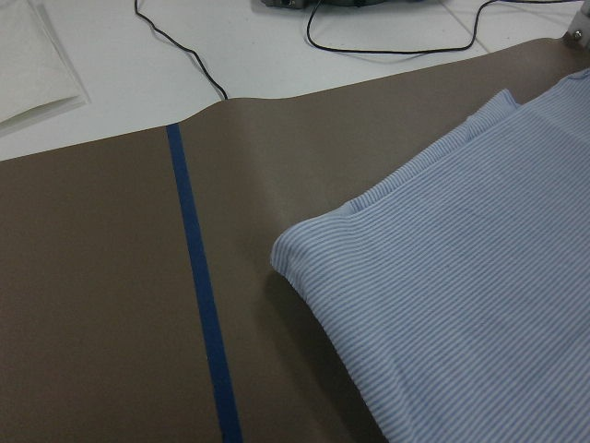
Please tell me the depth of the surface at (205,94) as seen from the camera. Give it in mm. 531 mm.
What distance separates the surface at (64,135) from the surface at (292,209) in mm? 346 mm.
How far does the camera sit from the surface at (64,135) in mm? 494 mm.
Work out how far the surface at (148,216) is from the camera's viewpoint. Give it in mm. 293 mm.
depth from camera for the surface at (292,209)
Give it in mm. 292 mm.
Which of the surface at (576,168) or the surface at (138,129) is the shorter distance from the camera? The surface at (576,168).
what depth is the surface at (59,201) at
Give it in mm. 303 mm.
